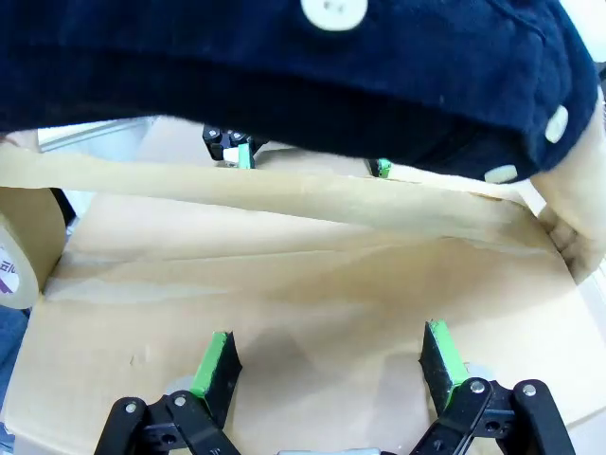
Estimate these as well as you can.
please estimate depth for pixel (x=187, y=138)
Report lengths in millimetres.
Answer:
It's roughly 530 millimetres from the lens.
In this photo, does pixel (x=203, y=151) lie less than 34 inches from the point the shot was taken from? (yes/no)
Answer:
Yes.
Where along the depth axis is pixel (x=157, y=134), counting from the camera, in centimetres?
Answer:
55.8 centimetres, roughly.
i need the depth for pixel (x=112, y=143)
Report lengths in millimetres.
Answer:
I'd say 914 millimetres.
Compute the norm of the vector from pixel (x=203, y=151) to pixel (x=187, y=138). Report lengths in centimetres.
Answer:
roughly 6.1 centimetres
